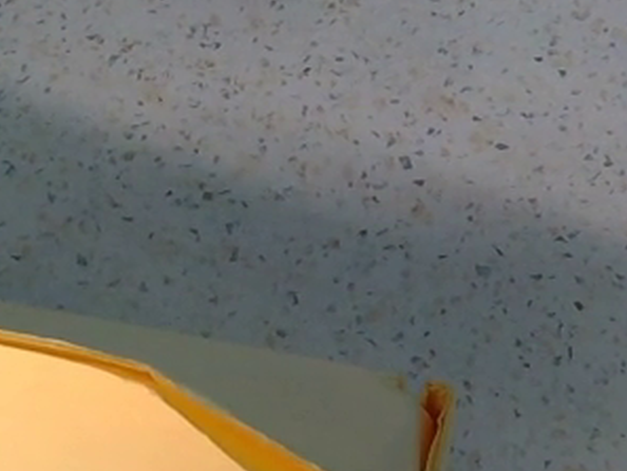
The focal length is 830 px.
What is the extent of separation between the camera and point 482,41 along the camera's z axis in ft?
0.842

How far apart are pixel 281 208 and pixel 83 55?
87mm

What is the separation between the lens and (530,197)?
0.234 meters

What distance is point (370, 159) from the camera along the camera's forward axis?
0.246 metres

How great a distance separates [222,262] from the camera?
239 millimetres

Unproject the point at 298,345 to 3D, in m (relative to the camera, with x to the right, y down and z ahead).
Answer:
(-0.004, 0.030, 0.226)

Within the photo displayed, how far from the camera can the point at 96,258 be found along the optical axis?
24.5 cm

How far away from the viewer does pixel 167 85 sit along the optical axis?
0.266 meters

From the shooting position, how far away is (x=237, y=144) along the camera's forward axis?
0.254m

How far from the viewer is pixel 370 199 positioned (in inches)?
9.46

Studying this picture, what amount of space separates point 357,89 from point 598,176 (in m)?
0.076

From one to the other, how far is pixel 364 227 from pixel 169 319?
0.060 m

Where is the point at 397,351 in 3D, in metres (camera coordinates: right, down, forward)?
(0.023, 0.031, 0.221)

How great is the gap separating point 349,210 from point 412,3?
7.4 centimetres

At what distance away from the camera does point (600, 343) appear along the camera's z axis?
0.702 ft

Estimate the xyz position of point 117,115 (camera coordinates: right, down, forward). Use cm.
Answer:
(-6.0, -3.7, 26.4)
